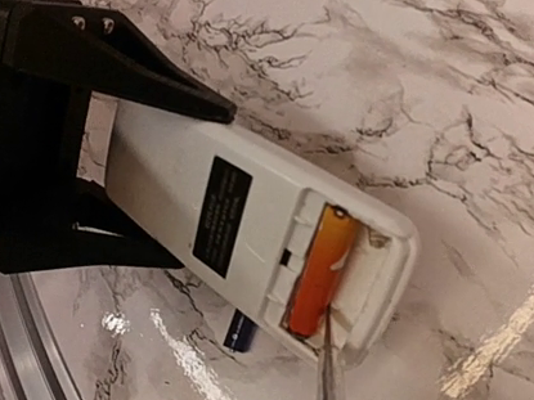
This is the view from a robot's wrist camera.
quick one: in the image, would the dark blue battery at pixel (234, 336) go down or up to get to the orange battery at pixel (335, 236)?
[a] up [b] down
Answer:
a
To be at the dark blue battery at pixel (234, 336), must the orange battery at pixel (335, 236) go farther from the camera or closer to it?
[a] closer [b] farther
Answer:
b
The orange battery at pixel (335, 236) stays where it is. Does the dark blue battery at pixel (234, 336) need to be moved left or right to reach it?
[a] left [b] right
Answer:
b
